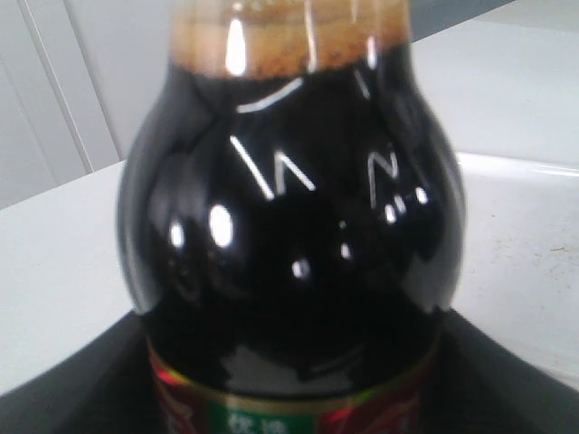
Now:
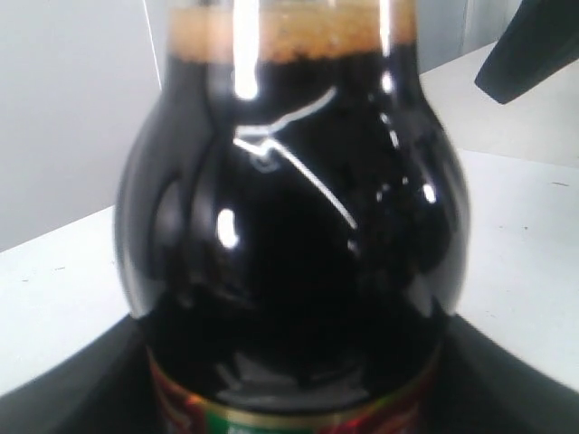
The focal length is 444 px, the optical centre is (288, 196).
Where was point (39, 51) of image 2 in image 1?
out of view
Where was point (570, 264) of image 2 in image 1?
out of view
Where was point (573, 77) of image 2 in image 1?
out of view
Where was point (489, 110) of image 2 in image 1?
out of view
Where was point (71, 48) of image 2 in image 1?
out of view
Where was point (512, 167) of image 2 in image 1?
out of view
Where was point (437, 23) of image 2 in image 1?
out of view
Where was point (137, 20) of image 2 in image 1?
out of view
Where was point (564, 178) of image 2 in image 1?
out of view
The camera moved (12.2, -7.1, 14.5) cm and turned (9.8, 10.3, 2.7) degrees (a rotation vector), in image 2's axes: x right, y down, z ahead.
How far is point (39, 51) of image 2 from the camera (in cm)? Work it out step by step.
Same point in image 1: out of view, so can't triangulate
Depth ≈ 74.3 cm
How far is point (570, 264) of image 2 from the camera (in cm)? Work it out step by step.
Same point in image 1: out of view, so can't triangulate
Depth ≈ 34.2 cm
